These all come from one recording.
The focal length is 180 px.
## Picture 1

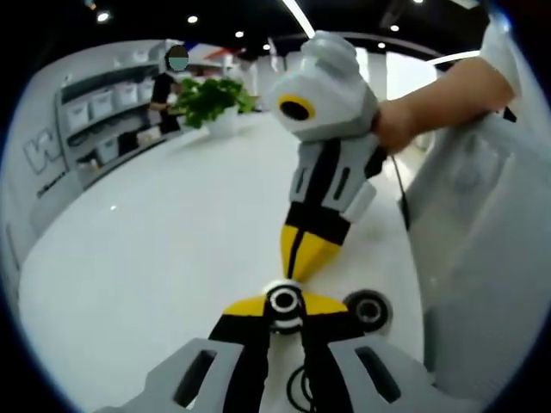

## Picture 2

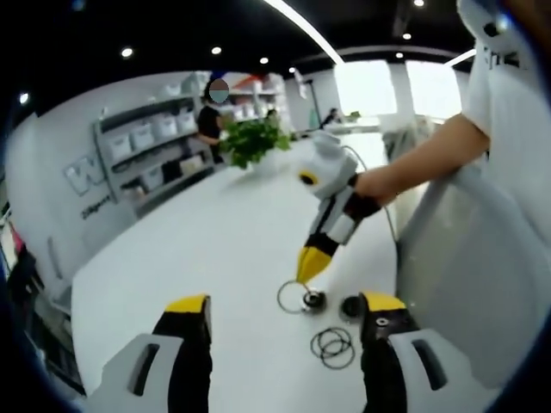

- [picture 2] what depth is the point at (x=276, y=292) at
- 294 mm
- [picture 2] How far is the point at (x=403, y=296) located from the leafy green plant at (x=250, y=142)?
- 814 mm
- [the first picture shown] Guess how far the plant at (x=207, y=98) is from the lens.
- 580 mm
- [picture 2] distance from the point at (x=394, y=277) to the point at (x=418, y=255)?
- 58 mm
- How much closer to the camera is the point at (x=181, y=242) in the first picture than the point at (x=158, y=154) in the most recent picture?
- 1879 mm
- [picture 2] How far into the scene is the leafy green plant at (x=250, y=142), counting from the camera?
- 804 mm
